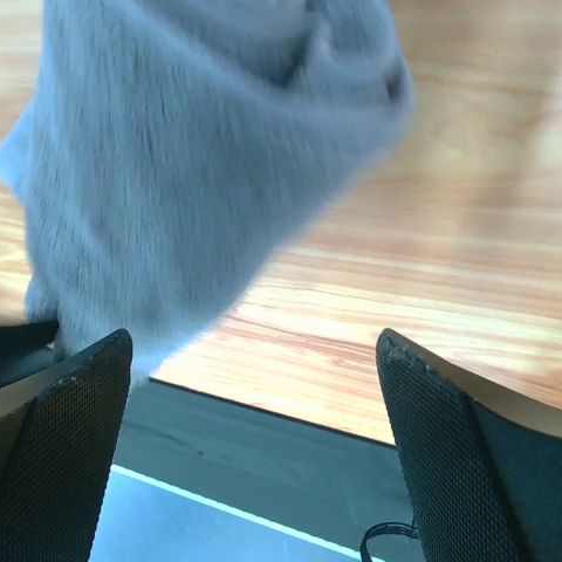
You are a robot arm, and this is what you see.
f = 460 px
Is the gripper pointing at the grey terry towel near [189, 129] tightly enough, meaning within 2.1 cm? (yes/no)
No.
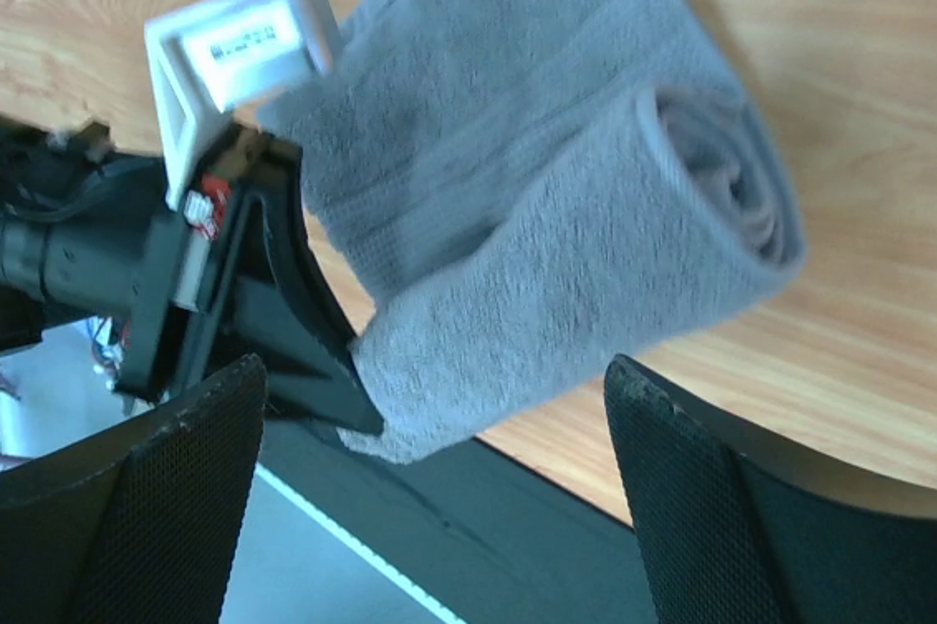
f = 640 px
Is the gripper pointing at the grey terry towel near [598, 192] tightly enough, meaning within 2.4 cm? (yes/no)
No.
